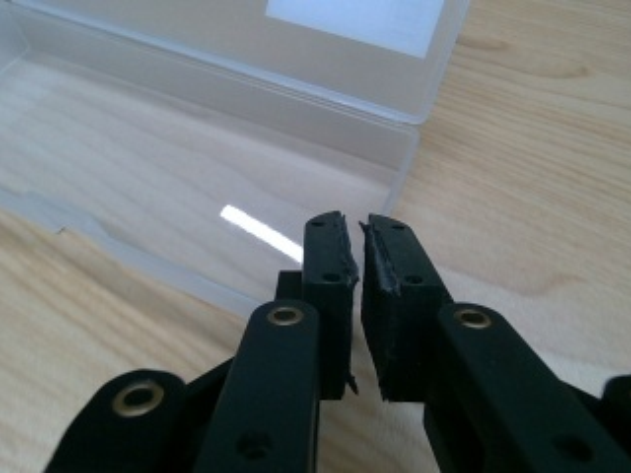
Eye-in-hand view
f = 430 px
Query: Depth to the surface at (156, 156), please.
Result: ~15.4 cm
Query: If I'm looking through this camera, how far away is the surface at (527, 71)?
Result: ~17.4 cm
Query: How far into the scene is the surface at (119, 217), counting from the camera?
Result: ~14.2 cm
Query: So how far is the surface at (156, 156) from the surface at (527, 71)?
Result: ~15.0 cm
